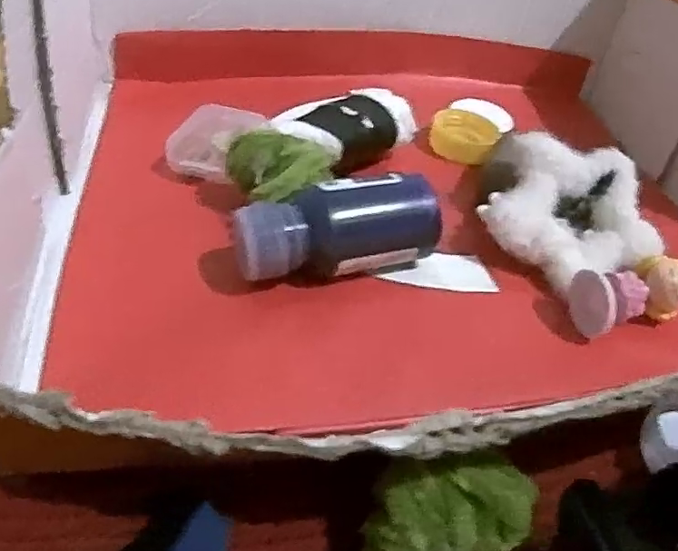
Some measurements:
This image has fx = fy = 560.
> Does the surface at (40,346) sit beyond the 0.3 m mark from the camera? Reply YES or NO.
NO
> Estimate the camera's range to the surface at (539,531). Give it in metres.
About 0.12 m from the camera.
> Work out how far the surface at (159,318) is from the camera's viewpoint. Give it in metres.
0.15 m.
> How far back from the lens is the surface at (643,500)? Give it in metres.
It's about 0.12 m away.
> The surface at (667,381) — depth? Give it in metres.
Estimated at 0.10 m.
